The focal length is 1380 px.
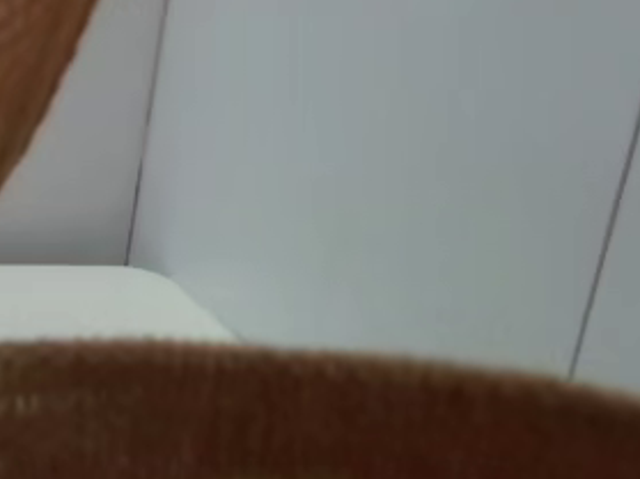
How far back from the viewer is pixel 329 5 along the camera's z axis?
71.1 cm

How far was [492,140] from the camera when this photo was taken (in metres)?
0.592

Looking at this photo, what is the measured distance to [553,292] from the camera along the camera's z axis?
55.3cm

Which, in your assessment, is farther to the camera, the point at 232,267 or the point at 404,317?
the point at 232,267

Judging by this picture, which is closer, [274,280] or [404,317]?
[404,317]

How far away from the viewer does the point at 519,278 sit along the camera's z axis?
57.3cm

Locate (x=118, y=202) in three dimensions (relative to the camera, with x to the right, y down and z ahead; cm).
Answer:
(-13.3, -2.4, 91.3)

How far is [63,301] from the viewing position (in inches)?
32.35

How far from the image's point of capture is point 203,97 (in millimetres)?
844

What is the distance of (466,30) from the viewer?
0.610 meters

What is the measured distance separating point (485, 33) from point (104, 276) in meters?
0.364

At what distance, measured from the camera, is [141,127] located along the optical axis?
0.901 metres

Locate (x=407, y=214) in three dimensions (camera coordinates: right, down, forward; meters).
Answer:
(0.040, -0.012, 0.647)

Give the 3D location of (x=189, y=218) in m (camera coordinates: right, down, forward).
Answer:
(-0.081, -0.013, 0.859)

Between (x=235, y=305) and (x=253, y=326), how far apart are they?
0.087 ft

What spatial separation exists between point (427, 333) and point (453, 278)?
0.101ft

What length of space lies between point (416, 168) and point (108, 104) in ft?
0.999

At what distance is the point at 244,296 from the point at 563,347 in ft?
0.927

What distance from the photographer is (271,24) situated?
766mm

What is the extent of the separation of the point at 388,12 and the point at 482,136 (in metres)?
0.099
